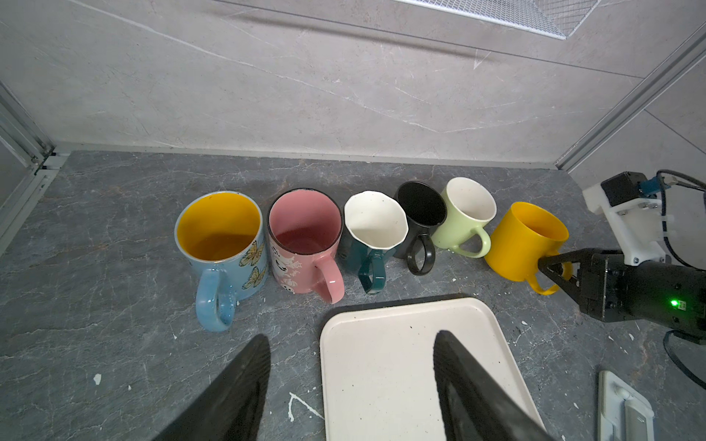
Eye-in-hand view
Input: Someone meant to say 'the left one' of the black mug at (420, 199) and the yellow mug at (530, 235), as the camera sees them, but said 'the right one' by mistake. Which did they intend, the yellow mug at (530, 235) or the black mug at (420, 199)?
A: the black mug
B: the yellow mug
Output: A
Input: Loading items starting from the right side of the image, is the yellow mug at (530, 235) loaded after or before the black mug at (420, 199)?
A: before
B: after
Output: A
